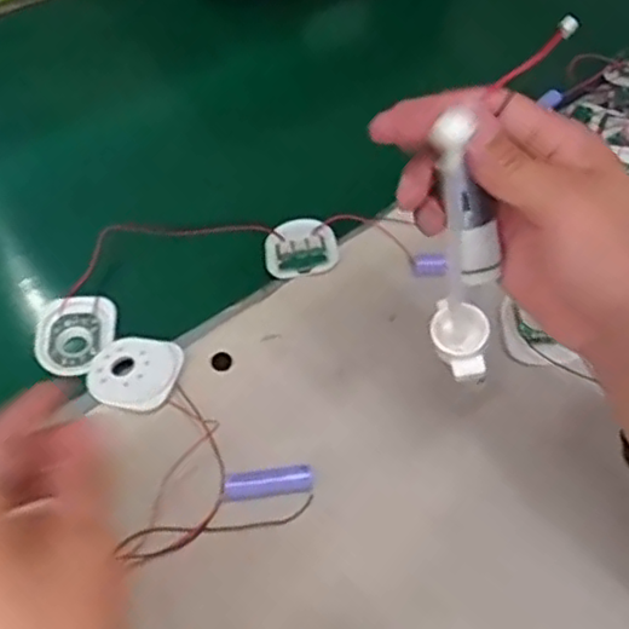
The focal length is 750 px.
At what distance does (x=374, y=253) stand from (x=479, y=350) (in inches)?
7.54

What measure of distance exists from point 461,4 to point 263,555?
0.763 metres

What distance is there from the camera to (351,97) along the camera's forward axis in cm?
100.4

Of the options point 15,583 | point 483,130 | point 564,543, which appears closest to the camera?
point 15,583

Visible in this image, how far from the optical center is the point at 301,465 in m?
0.437

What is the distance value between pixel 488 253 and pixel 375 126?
0.263 feet

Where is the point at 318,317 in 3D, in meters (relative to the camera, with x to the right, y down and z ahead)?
(0.003, 0.001, 0.492)

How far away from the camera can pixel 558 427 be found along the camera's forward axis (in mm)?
464

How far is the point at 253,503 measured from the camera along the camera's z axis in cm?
42.8

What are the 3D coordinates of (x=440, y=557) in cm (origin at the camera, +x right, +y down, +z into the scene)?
(6.7, 12.8, 41.2)

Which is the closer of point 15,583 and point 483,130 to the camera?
point 15,583

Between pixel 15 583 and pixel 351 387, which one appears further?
pixel 351 387

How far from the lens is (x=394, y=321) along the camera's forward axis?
0.502 m

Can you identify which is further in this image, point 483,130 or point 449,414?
point 449,414

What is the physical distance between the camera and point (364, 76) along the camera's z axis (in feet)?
3.205

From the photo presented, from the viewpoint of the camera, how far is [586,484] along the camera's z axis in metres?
0.444

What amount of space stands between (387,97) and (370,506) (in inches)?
27.70

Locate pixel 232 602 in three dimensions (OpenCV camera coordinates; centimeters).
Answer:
(-4.3, 14.9, 40.5)

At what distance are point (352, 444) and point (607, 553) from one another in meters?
0.150

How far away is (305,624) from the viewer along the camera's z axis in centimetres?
40.5

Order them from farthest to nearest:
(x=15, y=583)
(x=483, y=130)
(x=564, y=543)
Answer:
(x=564, y=543)
(x=483, y=130)
(x=15, y=583)

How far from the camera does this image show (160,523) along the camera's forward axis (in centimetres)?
41.7

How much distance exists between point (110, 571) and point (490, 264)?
0.207 m
